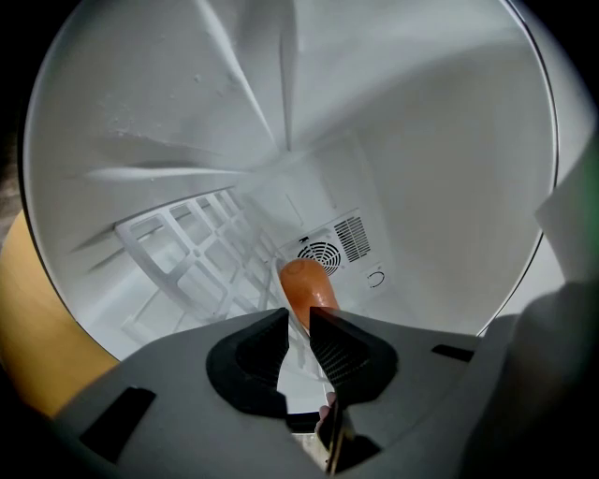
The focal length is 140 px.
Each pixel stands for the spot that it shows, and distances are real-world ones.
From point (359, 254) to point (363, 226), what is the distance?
57mm

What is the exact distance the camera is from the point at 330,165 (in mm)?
187

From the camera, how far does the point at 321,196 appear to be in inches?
8.13

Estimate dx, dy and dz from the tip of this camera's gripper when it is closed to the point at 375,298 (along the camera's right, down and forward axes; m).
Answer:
(0.172, 0.093, 0.189)

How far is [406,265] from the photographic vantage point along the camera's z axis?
21.2cm

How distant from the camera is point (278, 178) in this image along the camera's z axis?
0.190m

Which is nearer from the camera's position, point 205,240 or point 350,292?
point 205,240

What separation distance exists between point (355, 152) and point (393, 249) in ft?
0.604

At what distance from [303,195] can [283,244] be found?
3.45 inches

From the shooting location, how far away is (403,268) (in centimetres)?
22.5

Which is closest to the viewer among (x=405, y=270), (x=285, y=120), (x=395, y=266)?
(x=285, y=120)

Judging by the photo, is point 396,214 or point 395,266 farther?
point 395,266

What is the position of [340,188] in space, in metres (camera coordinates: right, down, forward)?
(0.060, -0.075, 0.203)

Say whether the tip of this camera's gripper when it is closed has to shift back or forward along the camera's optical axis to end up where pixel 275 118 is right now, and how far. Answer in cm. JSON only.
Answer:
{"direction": "back", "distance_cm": 5.4}

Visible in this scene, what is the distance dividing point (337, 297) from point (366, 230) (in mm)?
161

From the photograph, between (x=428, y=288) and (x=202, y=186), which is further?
(x=428, y=288)

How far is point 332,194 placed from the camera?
0.206 m

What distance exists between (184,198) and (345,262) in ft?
0.842

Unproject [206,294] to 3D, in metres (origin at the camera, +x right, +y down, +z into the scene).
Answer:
(-0.187, 0.112, 0.240)

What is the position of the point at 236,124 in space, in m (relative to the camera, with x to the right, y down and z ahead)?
(-0.025, -0.045, 0.045)

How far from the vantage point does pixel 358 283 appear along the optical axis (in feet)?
0.938

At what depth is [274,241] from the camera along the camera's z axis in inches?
9.11

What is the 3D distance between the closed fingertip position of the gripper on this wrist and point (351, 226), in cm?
16.1

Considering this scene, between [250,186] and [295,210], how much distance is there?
0.075 meters

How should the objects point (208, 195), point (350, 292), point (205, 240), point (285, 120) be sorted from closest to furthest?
point (285, 120), point (205, 240), point (208, 195), point (350, 292)

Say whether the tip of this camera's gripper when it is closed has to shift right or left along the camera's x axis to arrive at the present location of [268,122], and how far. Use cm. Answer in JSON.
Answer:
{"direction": "left", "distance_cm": 2.4}

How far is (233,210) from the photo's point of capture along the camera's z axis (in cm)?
15.2
